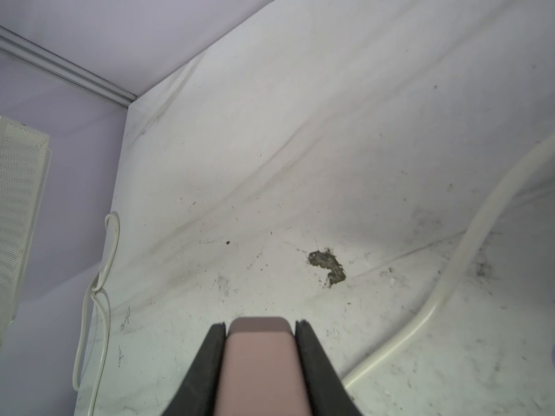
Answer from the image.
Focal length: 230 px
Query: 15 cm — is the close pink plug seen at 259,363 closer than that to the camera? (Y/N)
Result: Y.
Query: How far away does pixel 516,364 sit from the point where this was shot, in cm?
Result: 12.6 cm.
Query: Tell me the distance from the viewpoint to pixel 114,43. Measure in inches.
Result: 15.7 in.
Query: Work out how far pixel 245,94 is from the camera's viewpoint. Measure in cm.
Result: 27.7 cm.
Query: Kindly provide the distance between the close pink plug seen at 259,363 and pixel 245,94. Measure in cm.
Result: 26.9 cm.
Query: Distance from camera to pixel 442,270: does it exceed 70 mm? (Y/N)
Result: Y.
